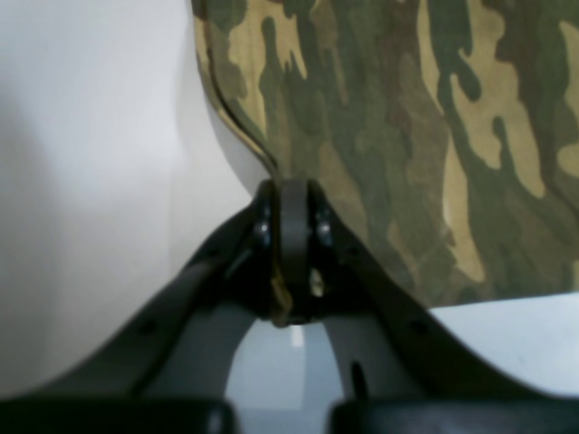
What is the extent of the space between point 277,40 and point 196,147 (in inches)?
2.24

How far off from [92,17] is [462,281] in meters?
0.206

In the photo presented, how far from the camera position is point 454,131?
14.0cm

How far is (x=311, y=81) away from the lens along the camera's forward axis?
139 millimetres

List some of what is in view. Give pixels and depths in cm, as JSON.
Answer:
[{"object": "t-shirt", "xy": [438, 151], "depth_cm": 13.9}, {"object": "table", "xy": [46, 181], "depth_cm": 15.3}]

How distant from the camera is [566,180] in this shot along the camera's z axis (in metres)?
0.144

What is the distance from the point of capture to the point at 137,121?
14.5 cm

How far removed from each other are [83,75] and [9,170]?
0.193ft

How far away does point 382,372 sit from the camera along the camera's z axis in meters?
0.064

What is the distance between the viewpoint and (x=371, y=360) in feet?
0.227

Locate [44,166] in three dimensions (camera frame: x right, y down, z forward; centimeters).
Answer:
(-11.5, -2.4, 15.3)

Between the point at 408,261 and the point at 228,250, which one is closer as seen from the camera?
the point at 228,250

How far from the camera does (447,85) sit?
14.1 centimetres

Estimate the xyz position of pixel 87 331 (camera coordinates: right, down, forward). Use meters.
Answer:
(-0.090, 0.051, 0.144)

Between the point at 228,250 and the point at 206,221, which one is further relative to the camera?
the point at 206,221

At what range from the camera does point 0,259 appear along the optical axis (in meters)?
0.156
